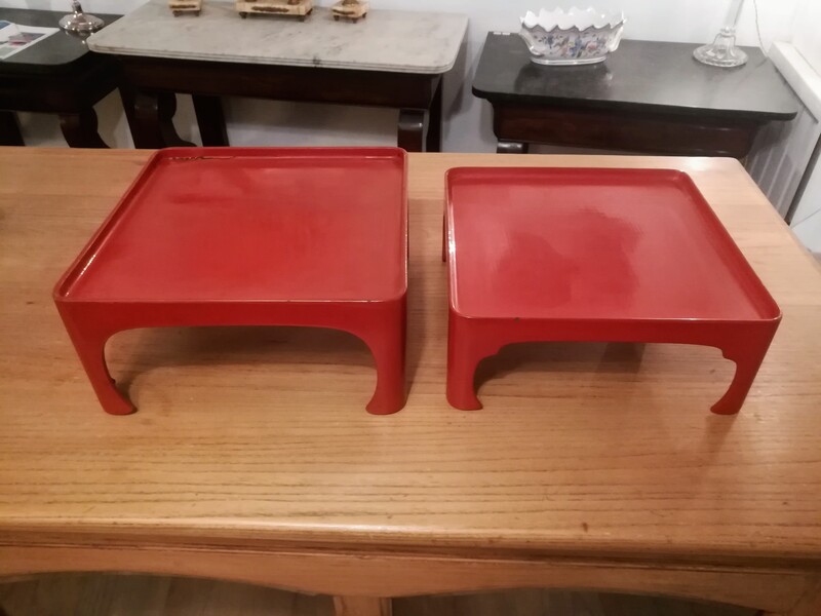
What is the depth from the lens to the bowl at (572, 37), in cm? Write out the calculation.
Opposite edges: (519, 31), (623, 31)
Actual span across the view ≈ 28.1 cm
Span in the image = 623 - 519 = 104 px
Focal length ≈ 620 px
Distance from the camera = focal length · actual span / span in the image = 620 · 28.1 / 104 = 167.5 cm
